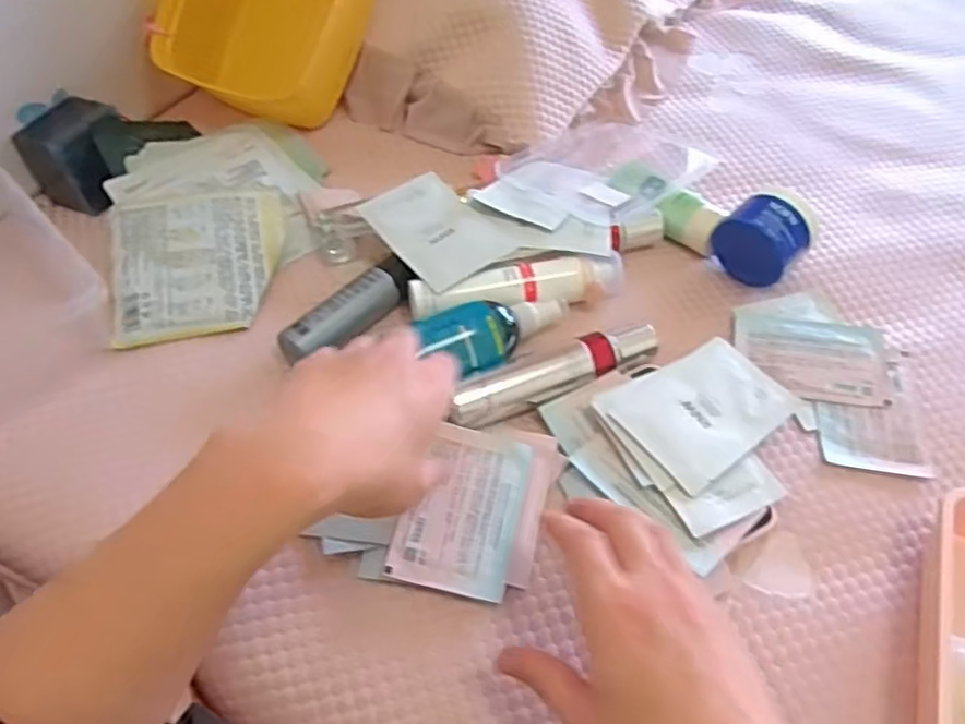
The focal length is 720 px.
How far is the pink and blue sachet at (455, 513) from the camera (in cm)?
48.4
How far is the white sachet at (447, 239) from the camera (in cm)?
62.1
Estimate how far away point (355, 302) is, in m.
0.564
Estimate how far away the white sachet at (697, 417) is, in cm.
53.4
